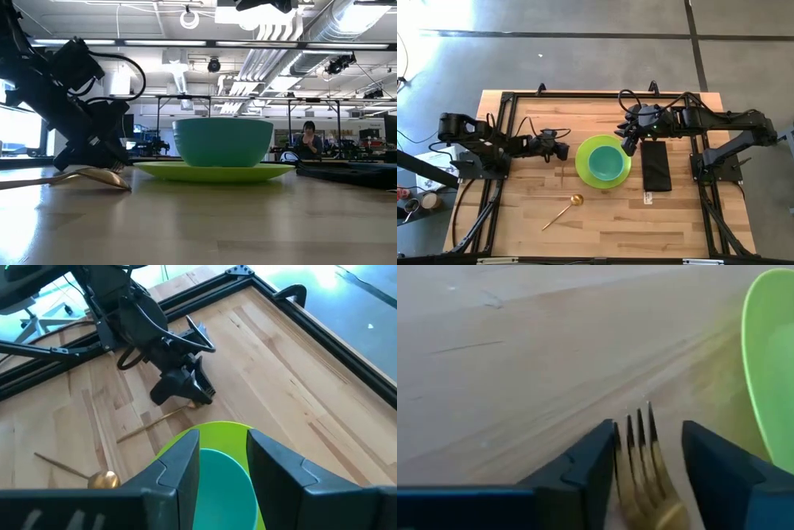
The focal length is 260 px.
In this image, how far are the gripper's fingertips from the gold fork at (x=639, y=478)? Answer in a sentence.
The distance from the fingertips to the gold fork at (x=639, y=478) is 1.9 cm.
